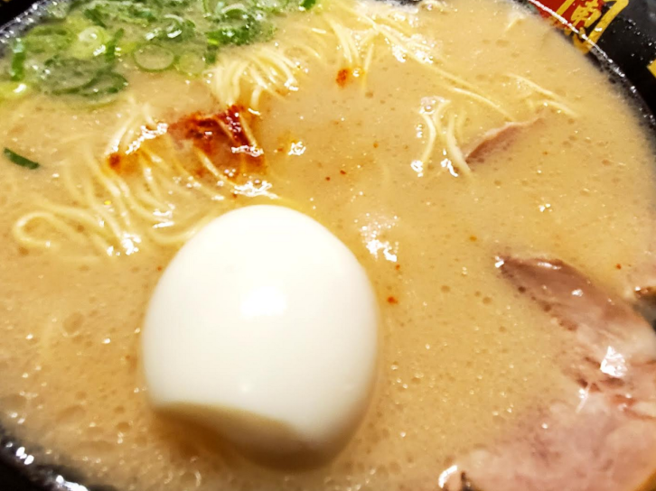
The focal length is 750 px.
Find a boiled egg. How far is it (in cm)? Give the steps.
Location: (264, 335)
Endpoints: (225, 213), (303, 460)
Size in pixels = sqrt((303 - 225)**2 + (460 - 213)**2) = 259 px
True size ~ 5.0 cm
Depth = focal length * true size / size in pixels = 750 * 5.0 / 259 = 14.5 cm
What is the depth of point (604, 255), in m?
0.184
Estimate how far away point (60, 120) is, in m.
0.198
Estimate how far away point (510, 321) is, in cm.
17.2
